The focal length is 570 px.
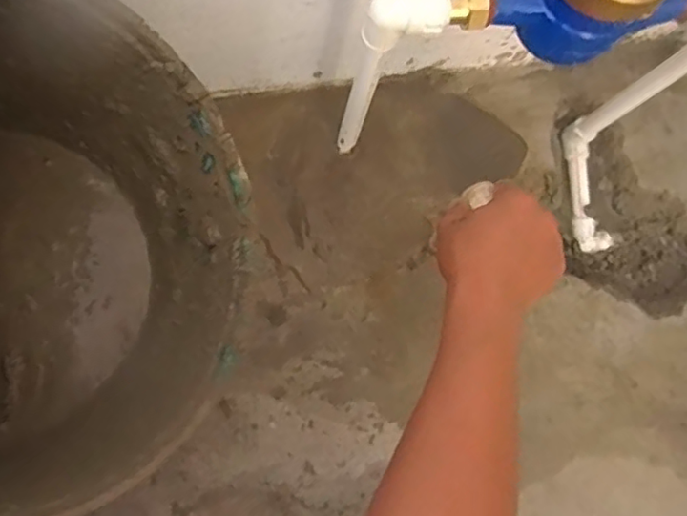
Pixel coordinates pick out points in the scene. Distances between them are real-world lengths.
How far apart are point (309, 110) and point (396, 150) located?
0.11 metres

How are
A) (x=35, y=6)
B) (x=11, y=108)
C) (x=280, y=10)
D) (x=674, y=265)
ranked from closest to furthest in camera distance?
1. (x=35, y=6)
2. (x=11, y=108)
3. (x=280, y=10)
4. (x=674, y=265)

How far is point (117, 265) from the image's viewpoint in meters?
0.44

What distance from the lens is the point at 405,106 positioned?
2.163ft

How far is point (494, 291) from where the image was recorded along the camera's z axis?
403 mm

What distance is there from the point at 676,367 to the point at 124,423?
56.1 centimetres

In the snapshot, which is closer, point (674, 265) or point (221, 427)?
point (221, 427)

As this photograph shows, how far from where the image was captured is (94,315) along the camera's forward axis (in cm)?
43.1

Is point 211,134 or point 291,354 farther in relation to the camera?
point 291,354

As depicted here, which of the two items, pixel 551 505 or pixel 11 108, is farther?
pixel 551 505

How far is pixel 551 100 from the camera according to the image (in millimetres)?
688

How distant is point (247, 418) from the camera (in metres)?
0.57

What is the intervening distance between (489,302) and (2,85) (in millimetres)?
385

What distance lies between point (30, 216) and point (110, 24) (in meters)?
0.18

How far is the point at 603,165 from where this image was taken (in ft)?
2.32

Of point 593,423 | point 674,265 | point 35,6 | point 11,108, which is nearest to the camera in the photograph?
point 35,6

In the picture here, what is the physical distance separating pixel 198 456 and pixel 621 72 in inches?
25.64

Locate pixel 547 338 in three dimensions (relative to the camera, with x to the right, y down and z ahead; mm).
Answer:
(211, 84, 628)

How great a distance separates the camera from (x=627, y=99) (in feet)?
2.00

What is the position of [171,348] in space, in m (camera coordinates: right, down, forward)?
(-0.122, 0.064, 0.393)

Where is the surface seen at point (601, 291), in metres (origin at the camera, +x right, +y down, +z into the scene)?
(0.272, 0.035, 0.645)

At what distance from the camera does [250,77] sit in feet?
1.98

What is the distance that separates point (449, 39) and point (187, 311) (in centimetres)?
39.4
